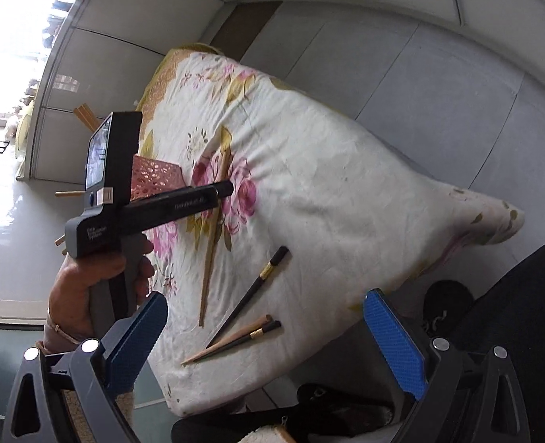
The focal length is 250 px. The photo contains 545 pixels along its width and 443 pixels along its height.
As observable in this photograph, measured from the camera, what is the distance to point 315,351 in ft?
0.70

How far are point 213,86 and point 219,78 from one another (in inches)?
0.62

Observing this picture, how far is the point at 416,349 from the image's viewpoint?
0.213 ft

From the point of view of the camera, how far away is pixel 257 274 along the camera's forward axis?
0.25 m

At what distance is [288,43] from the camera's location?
2.202 ft

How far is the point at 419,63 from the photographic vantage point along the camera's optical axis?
0.41 meters

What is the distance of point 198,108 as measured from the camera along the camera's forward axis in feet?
1.23

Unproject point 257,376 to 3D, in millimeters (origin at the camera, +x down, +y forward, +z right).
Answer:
(176, 238, -16)

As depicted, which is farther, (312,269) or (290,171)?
(290,171)

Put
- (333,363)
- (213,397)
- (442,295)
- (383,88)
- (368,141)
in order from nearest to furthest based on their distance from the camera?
(368,141) → (213,397) → (442,295) → (383,88) → (333,363)

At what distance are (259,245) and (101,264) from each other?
0.506ft

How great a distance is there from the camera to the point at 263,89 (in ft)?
0.88

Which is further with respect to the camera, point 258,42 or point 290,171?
point 258,42

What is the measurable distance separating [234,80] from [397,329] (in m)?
0.35

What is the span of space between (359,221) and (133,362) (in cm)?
17.3

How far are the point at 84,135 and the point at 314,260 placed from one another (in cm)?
129.5

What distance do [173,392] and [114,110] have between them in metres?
1.22

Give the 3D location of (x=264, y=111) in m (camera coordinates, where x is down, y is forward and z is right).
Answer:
(-0.127, 0.263, -0.009)

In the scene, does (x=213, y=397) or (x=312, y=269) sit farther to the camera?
(x=213, y=397)

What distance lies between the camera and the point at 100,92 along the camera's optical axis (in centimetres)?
83.3

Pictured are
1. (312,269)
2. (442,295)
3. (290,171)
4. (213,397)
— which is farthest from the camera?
(442,295)

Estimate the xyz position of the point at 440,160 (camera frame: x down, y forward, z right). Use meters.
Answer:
(-0.123, 0.394, 0.336)

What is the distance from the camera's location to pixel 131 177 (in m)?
0.17
